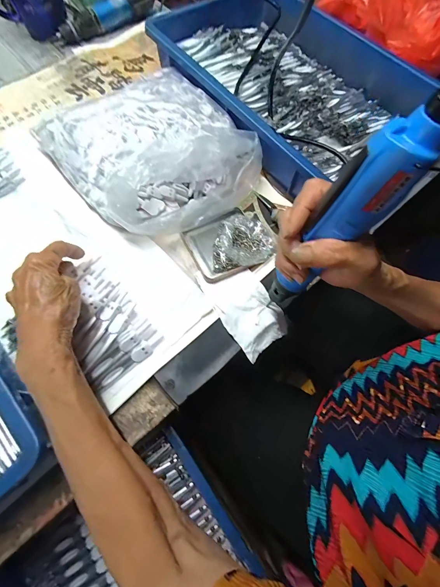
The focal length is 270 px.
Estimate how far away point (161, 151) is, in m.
0.338
